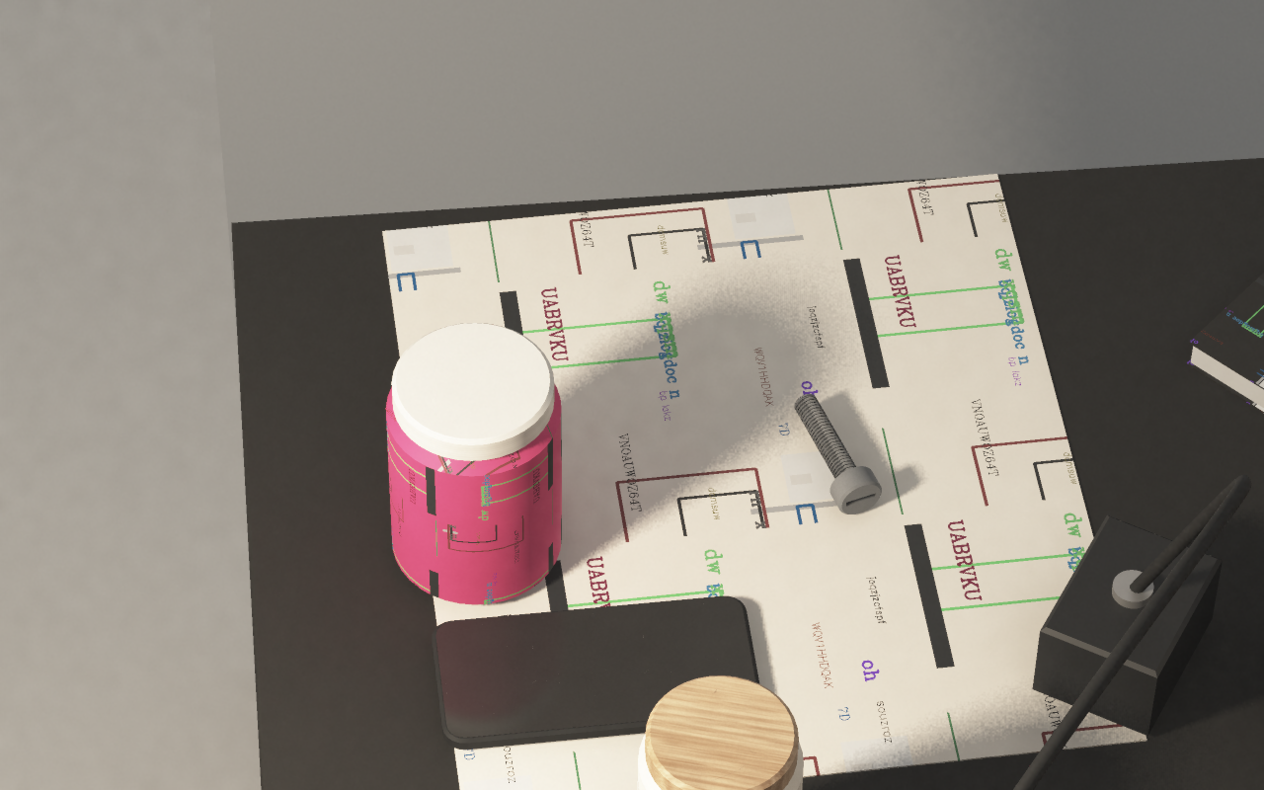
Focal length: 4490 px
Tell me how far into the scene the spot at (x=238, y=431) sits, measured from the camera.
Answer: About 3.32m.
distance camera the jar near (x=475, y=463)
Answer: About 2.04m.
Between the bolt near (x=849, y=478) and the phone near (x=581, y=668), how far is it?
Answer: About 0.17m.
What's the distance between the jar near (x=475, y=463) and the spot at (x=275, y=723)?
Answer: About 0.16m.
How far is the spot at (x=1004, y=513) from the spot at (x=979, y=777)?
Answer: About 0.16m.
